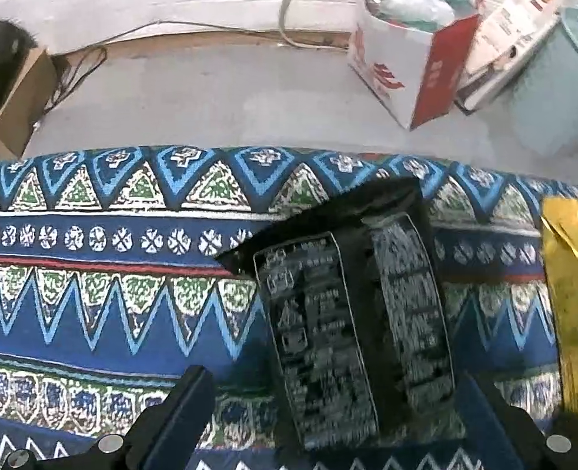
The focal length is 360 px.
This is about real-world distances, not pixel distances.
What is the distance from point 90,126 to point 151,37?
238 millimetres

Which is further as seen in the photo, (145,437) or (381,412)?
(381,412)

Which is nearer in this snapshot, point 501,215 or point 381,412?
point 381,412

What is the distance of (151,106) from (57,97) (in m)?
0.270

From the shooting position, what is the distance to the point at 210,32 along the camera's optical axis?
0.675 m

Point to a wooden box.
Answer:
(7, 111)

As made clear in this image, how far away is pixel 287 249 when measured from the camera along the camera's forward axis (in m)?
0.132

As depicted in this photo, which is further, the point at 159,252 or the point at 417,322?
the point at 159,252

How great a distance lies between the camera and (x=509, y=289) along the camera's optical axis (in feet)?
0.515

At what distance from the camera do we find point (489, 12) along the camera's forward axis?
1.668ft

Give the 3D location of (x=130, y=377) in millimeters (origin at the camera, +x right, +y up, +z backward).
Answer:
(-74, -62, -145)

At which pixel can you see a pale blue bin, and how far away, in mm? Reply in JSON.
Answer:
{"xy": [571, 82], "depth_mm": 435}

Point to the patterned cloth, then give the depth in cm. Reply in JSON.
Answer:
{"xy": [89, 287], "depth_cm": 15.2}

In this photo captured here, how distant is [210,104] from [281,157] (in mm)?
560

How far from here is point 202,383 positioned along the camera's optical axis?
0.329ft

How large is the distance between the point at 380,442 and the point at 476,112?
713 mm

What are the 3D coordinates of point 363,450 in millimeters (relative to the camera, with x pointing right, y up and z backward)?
(32, -99, -143)

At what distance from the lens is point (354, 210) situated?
0.464 feet

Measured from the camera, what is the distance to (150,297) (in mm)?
154

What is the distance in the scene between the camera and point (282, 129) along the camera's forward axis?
0.641m

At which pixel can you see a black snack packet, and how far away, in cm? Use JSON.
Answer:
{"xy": [357, 329], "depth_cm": 12.6}
